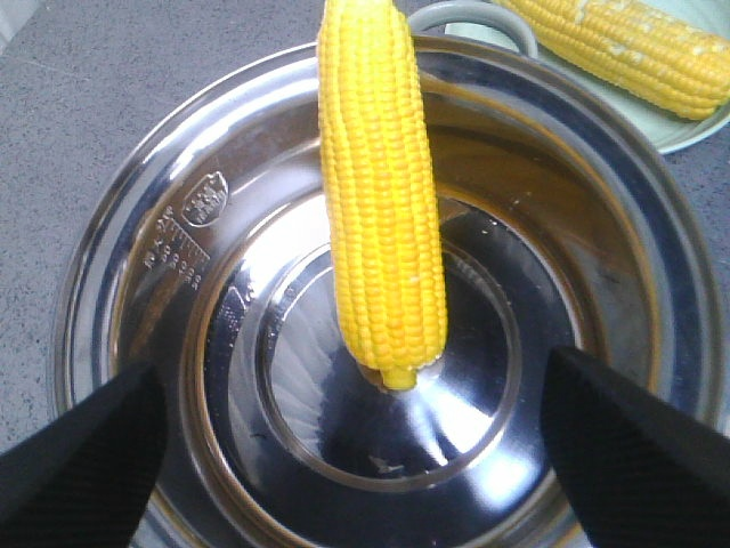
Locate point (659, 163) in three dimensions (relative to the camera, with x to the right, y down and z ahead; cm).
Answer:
(11.3, -3.1, 20.9)

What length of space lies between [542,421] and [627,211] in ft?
0.399

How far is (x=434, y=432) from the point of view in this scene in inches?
11.00

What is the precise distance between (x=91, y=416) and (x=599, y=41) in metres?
0.364

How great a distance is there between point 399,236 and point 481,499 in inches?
4.89

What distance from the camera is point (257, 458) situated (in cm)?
27.1

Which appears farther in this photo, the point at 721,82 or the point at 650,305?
the point at 721,82

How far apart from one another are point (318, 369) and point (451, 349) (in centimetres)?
7.1

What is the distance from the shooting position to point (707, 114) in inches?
13.55

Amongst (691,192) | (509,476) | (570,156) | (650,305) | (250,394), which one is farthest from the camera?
(691,192)

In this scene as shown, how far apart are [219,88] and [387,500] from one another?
206mm

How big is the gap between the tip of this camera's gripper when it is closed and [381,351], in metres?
0.125

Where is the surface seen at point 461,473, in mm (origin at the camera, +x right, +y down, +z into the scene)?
(51, 106, 266)

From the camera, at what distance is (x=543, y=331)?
0.899 feet

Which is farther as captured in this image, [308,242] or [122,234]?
[308,242]

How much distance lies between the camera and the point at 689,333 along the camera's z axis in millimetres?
184

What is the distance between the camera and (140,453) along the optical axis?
0.104m

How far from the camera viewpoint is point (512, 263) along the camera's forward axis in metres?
0.293

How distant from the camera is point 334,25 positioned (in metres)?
0.223

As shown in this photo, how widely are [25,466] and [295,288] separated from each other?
9.44 inches

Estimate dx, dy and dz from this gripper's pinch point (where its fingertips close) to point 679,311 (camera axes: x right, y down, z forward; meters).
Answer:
(0.109, -0.009, 0.069)

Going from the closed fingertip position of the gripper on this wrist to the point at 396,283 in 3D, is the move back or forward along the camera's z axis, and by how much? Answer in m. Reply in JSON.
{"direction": "forward", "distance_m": 0.118}

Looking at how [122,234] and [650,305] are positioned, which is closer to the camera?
[650,305]

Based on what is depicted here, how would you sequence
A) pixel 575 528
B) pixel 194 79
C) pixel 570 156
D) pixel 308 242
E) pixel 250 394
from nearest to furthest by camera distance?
pixel 575 528 < pixel 570 156 < pixel 250 394 < pixel 308 242 < pixel 194 79

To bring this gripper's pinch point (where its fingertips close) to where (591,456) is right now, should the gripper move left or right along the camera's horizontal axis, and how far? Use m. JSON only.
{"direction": "right", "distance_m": 0.041}

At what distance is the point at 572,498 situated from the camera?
0.349ft

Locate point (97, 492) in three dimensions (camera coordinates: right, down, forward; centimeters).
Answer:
(-4.0, 3.8, 8.9)
